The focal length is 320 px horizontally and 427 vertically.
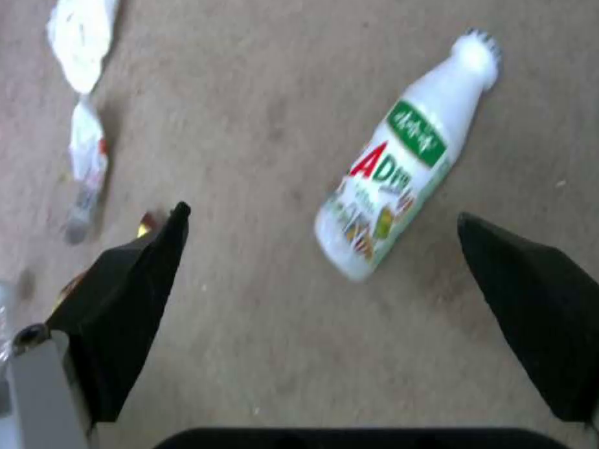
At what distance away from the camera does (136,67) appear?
0.284 metres

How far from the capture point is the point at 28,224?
319mm

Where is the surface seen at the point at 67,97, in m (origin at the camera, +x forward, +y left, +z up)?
(0.314, 0.232, 0.096)

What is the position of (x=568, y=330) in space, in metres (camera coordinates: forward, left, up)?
(0.074, -0.064, -0.019)

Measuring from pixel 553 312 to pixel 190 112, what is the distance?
9.94 inches

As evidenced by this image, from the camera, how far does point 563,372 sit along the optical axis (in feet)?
0.249

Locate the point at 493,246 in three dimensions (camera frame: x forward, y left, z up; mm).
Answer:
(102, -63, -5)

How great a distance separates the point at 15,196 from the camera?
0.331 metres

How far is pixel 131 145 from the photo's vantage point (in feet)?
0.912

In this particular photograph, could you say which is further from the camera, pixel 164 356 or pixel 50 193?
pixel 50 193

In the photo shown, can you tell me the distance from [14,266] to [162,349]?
20.3 centimetres

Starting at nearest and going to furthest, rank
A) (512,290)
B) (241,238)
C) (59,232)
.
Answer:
1. (512,290)
2. (241,238)
3. (59,232)

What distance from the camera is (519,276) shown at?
90 millimetres

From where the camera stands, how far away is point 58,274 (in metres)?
0.296

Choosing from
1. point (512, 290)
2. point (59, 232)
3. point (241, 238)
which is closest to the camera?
point (512, 290)

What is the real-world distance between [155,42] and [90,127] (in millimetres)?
85

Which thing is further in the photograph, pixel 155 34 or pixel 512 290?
pixel 155 34

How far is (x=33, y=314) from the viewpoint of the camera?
11.98 inches

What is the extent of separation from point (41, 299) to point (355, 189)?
0.310 meters

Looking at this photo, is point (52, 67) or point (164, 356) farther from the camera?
point (52, 67)

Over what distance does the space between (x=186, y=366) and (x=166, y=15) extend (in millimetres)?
225

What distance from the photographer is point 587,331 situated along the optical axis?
0.230ft

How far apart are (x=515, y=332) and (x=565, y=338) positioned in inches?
0.69
